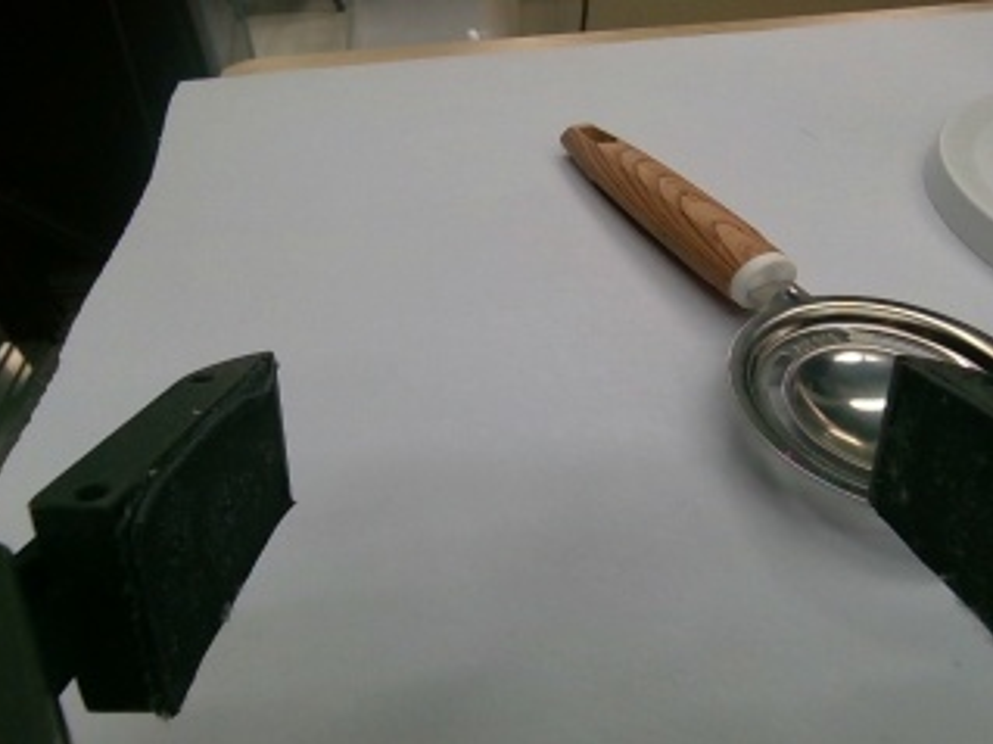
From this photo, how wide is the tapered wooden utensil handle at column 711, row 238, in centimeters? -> 1.9 cm
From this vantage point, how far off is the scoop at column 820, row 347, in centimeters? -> 16.7 cm
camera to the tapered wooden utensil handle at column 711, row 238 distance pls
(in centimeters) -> 19.6 cm
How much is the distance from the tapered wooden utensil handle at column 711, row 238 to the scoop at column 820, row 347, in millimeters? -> 47 mm
